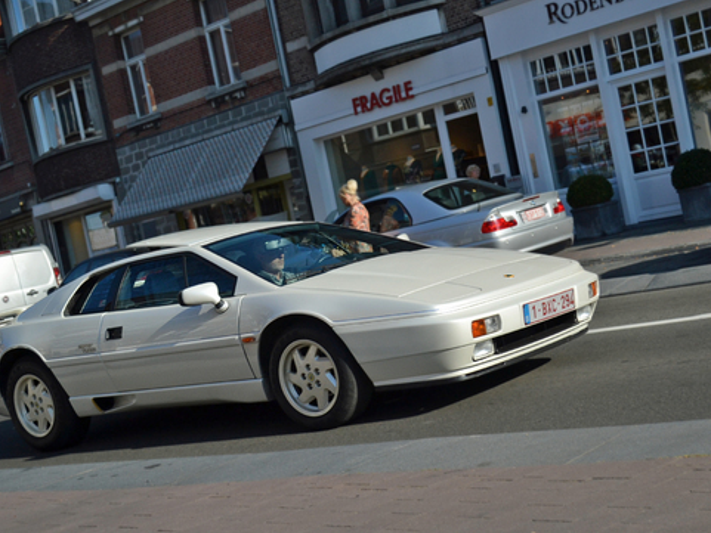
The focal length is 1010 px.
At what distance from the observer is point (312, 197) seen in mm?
22188

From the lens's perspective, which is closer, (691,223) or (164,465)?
(164,465)

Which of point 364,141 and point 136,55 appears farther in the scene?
point 136,55

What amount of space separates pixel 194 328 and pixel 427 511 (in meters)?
3.32

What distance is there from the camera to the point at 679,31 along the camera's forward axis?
16.4m

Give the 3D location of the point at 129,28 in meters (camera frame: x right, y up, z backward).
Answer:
(-5.60, 5.90, -25.57)

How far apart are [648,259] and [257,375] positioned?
23.1ft

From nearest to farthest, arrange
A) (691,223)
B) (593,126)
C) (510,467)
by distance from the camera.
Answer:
(510,467) < (691,223) < (593,126)

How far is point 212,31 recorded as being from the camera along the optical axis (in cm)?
2368

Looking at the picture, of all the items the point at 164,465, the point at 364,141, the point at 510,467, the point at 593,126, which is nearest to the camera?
the point at 510,467

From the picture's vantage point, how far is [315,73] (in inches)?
845

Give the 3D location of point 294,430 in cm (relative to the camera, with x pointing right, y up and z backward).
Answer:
(-43, -117, -726)

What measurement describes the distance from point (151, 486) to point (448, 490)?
90.3 inches

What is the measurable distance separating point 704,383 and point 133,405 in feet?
14.0

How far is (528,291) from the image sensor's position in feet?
21.8

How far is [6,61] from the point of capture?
29.6m

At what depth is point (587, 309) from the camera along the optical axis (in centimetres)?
718

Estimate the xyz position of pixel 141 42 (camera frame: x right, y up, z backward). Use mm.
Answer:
(-5292, 5553, -25459)

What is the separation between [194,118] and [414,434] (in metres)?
19.1

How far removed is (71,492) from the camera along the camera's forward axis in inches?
256

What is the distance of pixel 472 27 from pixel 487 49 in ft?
1.66

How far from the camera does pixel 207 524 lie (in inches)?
197

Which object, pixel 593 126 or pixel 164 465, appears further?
pixel 593 126
